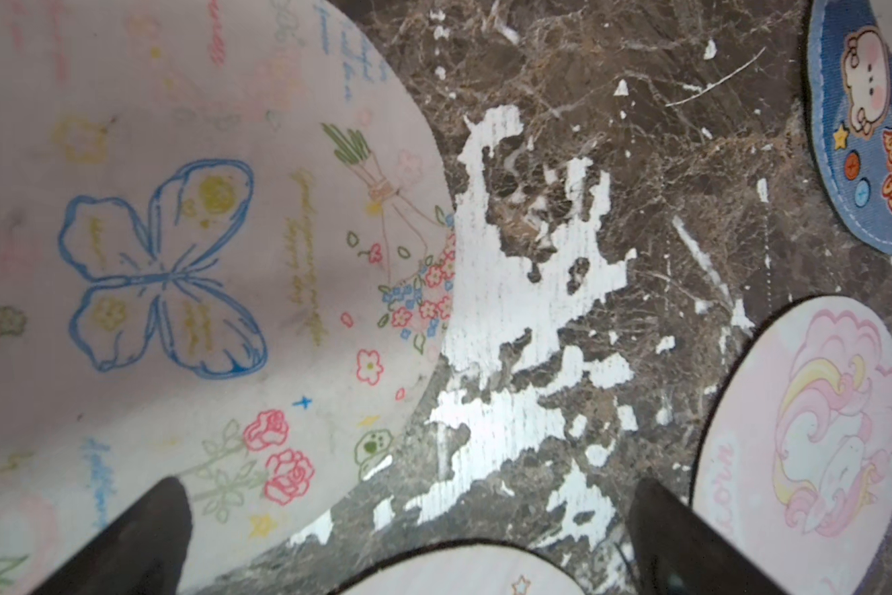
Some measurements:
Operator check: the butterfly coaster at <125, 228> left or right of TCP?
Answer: left
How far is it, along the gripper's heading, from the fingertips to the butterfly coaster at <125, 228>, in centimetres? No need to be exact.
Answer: 5
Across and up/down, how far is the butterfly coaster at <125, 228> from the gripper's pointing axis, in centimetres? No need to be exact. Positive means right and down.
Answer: [-8, -4]
